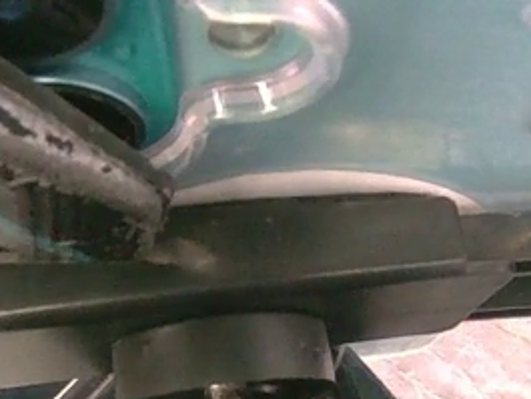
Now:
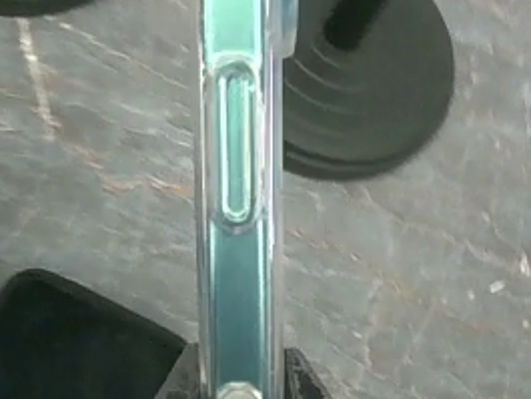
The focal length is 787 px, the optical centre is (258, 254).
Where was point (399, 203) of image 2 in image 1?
hidden
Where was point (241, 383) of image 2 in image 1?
moved
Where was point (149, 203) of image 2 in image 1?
hidden
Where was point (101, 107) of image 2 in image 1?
hidden
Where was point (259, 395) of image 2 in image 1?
moved
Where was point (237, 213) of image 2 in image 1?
moved
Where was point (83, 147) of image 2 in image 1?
hidden
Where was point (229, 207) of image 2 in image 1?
moved
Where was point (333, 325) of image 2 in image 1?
hidden
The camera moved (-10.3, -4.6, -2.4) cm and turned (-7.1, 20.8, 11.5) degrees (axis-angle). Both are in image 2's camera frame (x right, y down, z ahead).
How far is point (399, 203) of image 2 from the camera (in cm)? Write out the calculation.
Match in image 1: hidden, so can't triangulate
Depth ≈ 32.6 cm
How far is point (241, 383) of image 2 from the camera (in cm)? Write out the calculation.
Match in image 1: it moved, so can't triangulate
Depth ≈ 9.7 cm
